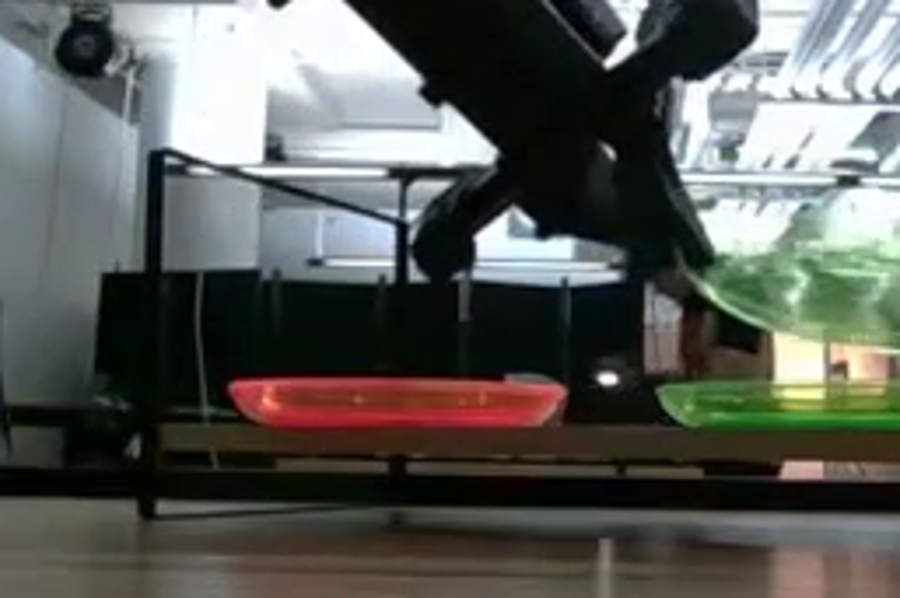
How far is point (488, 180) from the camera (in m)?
0.500
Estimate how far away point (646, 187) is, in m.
0.472
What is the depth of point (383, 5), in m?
0.430
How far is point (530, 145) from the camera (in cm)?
46.0
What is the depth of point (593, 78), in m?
0.458
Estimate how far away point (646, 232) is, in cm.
49.4
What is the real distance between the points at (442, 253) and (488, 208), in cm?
3.2
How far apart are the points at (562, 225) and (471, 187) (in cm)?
5.0
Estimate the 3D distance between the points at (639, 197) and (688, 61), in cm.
6.8
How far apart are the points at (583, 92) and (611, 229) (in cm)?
6.5
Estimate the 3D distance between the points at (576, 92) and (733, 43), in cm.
6.4
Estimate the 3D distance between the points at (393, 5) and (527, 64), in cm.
5.4
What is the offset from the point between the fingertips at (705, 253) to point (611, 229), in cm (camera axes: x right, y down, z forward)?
-4.3, -0.8, -3.0
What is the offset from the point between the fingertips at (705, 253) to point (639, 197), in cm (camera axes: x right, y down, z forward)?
-3.2, -2.0, -4.3
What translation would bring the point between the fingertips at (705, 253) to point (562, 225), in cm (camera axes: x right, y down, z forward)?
-6.4, -0.9, -3.6
